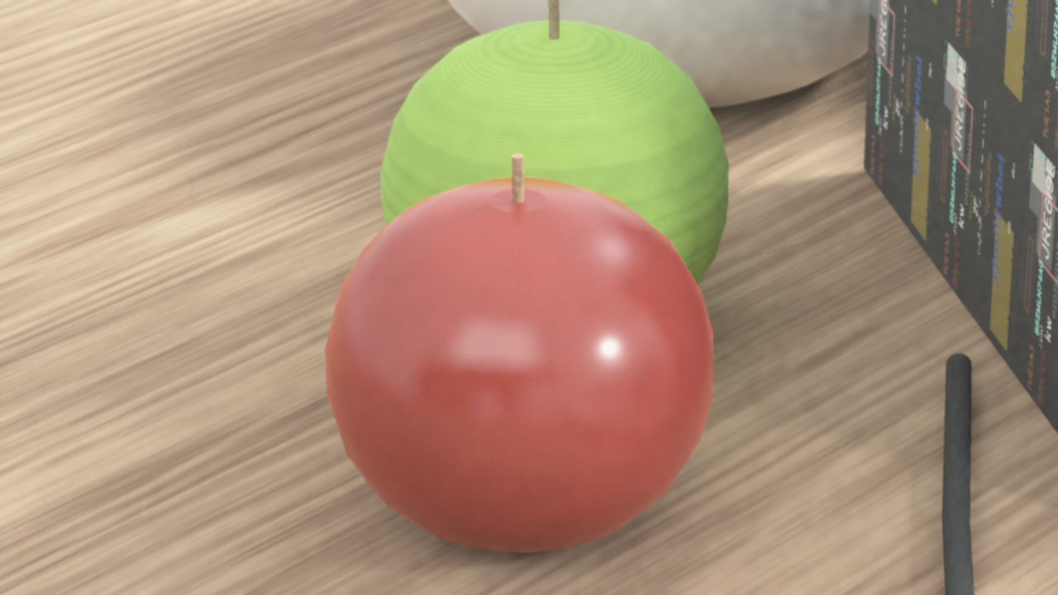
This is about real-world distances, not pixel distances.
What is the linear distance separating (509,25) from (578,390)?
0.25m

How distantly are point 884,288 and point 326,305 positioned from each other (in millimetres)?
139

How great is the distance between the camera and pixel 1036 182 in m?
0.77

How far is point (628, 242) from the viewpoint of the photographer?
0.70 meters

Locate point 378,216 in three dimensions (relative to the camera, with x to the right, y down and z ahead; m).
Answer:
(-0.040, -0.021, 0.882)

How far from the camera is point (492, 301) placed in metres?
0.68

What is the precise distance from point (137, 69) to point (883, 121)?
0.747 feet

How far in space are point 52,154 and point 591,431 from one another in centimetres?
28.6

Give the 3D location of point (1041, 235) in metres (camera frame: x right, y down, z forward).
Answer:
(0.117, -0.014, 0.767)

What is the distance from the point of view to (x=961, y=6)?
0.81 m

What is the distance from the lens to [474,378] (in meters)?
0.68

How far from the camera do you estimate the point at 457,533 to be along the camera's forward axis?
70.2cm

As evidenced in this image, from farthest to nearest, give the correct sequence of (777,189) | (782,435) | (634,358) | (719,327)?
(777,189) > (719,327) > (782,435) > (634,358)

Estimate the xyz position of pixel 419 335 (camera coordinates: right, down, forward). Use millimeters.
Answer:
(-22, 8, 685)

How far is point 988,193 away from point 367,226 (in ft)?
0.56

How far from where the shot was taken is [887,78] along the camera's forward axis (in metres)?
0.88

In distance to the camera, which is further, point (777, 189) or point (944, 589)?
point (777, 189)

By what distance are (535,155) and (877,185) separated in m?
0.16

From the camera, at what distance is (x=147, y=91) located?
3.155 feet

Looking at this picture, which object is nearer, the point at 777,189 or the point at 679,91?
the point at 679,91

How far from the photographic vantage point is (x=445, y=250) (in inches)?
27.24

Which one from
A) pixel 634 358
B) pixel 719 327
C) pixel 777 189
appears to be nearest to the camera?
pixel 634 358
